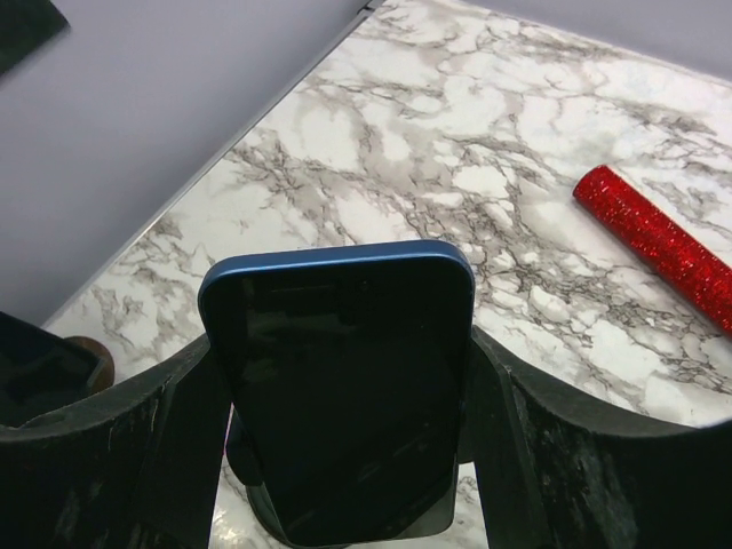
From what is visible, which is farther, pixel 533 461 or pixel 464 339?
pixel 464 339

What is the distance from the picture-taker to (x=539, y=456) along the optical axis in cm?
7.5

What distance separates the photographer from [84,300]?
0.45 metres

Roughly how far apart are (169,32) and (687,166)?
53.2 cm

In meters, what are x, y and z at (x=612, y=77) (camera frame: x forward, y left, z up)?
(0.508, -0.278, 0.228)

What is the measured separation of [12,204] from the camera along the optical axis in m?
0.40

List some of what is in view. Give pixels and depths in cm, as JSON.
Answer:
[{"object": "phone", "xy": [343, 423], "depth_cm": 14.0}, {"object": "red glittery tube", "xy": [658, 246], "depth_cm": 37.6}]

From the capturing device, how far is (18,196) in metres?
0.40

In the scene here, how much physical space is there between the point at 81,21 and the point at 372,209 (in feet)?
0.98

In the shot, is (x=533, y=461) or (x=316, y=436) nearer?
(x=533, y=461)

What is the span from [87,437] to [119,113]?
45.9 cm

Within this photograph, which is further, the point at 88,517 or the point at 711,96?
the point at 711,96

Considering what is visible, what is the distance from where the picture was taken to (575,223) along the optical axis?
428 mm

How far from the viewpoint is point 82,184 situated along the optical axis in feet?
1.45

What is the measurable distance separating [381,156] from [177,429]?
1.400 feet

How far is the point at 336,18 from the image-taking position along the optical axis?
62.6 cm

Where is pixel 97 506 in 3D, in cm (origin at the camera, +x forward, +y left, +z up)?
(7.2, 4.4, -3.7)

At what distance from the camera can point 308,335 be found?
11.8cm
